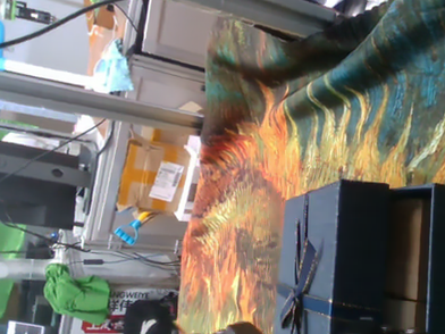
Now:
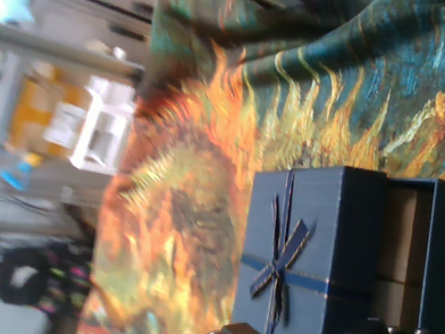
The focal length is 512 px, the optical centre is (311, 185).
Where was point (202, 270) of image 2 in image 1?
[262, 306]
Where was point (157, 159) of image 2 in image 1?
[223, 201]
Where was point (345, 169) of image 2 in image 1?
[342, 183]
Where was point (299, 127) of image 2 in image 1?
[335, 154]
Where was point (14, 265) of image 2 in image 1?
[137, 317]
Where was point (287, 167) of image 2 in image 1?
hidden
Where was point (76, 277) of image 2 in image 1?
hidden
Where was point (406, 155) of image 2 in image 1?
[431, 167]
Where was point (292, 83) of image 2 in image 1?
[326, 111]
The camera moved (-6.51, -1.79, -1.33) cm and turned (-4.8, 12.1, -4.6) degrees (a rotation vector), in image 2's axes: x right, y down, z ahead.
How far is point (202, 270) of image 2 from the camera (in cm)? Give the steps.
Match in image 1: (262, 306)
Lens distortion: small
Corrected for the turn = (262, 306) rotated by (4.8, -12.1, 4.6) degrees = (142, 257)
Shift in x = 142 - 202 = -60 px
Pixels from centre = 142 - 311 = -169 px
Depth = (focal length * move right - pixels from centre * move ahead) / shift = (512 * (-6.51) - (-169) * (-1.33)) / (-60) = (-3333.12 - 224.77) / (-60) = -3557.89 / (-60) = 59.3 cm
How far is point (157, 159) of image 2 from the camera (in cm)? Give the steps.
Match in image 1: (223, 201)
Lens distortion: small
Corrected for the turn = (223, 201) rotated by (4.8, -12.1, 4.6) degrees = (106, 146)
Shift in x = 106 - 157 = -51 px
Pixels from centre = 106 - 311 = -205 px
Depth = (focal length * move right - pixels from centre * move ahead) / shift = (512 * (-6.51) - (-205) * (-1.33)) / (-51) = (-3333.12 - 272.65) / (-51) = -3605.77 / (-51) = 70.7 cm
